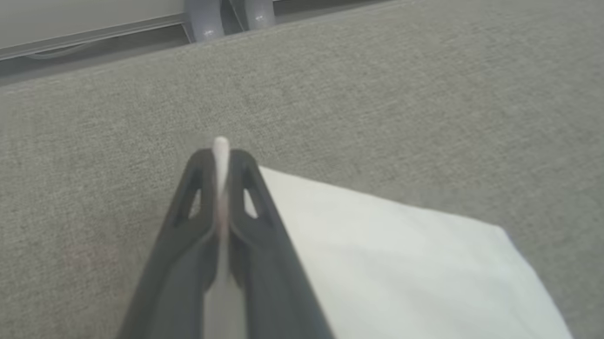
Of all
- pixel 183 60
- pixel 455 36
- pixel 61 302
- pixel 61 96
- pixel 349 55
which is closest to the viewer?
pixel 61 302

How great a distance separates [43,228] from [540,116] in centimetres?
19.2

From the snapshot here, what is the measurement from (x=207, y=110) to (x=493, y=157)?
0.108 meters

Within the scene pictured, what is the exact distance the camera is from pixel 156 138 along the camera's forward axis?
139mm

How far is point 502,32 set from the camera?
0.213 meters

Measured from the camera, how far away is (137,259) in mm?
120

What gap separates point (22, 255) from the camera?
0.365 feet

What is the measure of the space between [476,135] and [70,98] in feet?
0.498

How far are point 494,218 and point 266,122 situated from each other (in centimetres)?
8.5

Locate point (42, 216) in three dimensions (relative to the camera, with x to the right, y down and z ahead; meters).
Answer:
(-0.076, 0.015, 0.117)

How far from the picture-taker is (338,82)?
0.172 metres

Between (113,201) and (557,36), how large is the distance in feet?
0.719

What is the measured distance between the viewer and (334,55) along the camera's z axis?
179 millimetres

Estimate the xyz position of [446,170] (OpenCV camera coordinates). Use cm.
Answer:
(5.1, 0.0, 16.4)

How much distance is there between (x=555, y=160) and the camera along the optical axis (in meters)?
0.182

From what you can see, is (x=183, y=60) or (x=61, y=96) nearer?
(x=61, y=96)

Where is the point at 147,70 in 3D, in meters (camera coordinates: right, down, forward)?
(-0.058, -0.037, 0.154)

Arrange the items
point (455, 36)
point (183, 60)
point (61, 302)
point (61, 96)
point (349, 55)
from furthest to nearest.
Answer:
point (455, 36)
point (349, 55)
point (183, 60)
point (61, 96)
point (61, 302)

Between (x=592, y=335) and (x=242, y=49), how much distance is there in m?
0.154

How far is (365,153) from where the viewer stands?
6.22 inches

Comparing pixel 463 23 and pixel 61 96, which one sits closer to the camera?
pixel 61 96

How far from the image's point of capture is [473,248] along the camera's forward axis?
154mm

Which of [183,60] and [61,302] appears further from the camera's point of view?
[183,60]
